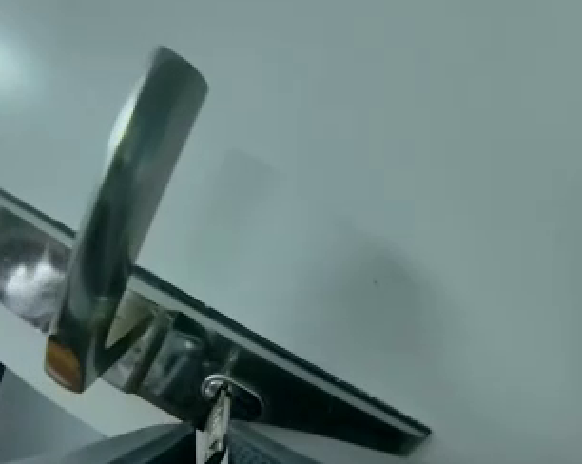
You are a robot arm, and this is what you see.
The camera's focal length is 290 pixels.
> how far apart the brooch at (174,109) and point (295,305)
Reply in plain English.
I don't see a brooch.
> Do you have the keyhole in sight? Answer yes or no.
Yes.
